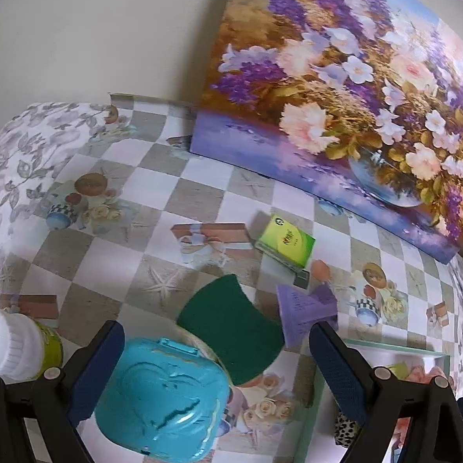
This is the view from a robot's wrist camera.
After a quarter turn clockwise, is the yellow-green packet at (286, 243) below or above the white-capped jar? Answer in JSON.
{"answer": "below"}
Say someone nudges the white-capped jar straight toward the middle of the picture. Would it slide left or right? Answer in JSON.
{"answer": "right"}
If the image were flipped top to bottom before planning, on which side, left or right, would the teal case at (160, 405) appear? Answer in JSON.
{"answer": "left"}
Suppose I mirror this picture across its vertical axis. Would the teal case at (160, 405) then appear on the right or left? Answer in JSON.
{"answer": "right"}
